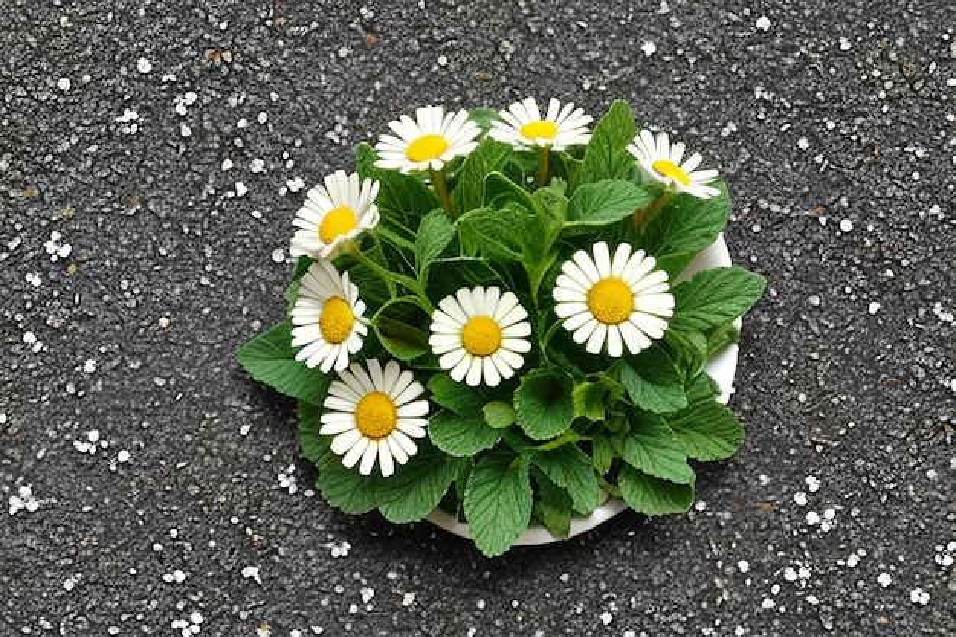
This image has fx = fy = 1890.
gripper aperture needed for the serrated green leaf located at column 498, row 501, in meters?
Looks like 0.023 meters.
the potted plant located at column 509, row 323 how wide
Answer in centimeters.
Looks like 17.4 centimeters.
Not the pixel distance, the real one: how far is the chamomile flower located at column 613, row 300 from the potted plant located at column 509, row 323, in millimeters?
35 millimeters or so.
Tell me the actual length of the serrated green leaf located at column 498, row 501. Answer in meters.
I'd guess 0.036 meters.
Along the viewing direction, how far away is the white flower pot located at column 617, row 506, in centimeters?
The depth is 67.6 centimeters.
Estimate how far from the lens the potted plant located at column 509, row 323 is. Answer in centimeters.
About 62.3 centimeters from the camera.
